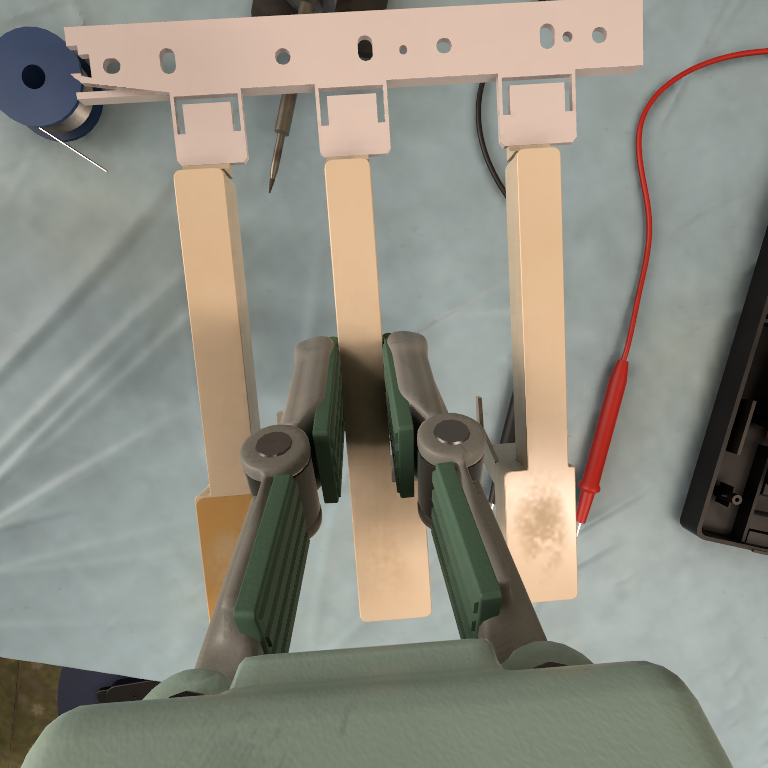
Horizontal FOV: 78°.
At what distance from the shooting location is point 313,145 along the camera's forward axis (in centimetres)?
26.8

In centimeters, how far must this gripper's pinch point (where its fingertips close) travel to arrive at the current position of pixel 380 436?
1.4

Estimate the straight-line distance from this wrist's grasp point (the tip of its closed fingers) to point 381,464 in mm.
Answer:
22

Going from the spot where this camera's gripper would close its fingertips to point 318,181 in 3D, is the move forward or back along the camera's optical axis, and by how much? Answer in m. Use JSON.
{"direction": "forward", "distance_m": 0.133}

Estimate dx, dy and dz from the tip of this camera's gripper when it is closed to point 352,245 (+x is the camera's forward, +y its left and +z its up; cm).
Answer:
(-0.1, 0.3, 4.3)

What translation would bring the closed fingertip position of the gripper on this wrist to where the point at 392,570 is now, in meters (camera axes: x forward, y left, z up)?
(0.008, -0.008, -0.053)

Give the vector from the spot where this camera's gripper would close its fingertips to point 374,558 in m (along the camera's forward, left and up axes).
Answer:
(0.007, -0.003, -0.050)

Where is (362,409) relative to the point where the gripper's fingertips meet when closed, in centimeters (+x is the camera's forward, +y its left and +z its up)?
(0.3, 0.1, -0.4)

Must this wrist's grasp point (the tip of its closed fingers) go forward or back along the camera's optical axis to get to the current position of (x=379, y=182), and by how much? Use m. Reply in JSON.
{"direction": "forward", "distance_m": 0.134}

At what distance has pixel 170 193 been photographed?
0.267 m

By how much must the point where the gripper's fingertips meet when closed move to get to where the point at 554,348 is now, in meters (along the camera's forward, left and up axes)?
(0.005, -0.057, 0.014)

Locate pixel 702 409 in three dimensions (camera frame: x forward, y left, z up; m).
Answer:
(0.289, -0.195, -0.016)

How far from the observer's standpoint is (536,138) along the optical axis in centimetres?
14.1

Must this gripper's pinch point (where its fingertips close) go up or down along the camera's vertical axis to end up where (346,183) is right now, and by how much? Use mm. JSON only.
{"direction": "up", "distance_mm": 60}

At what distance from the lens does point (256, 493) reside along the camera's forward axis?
10.2 centimetres

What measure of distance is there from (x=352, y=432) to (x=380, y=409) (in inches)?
0.42

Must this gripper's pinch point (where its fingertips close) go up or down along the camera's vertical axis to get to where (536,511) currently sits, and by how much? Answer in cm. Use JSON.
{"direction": "down", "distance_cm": 3.6}

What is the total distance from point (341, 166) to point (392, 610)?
0.435 feet

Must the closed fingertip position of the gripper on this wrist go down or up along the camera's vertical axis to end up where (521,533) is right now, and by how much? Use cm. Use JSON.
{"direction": "down", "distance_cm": 4.3}
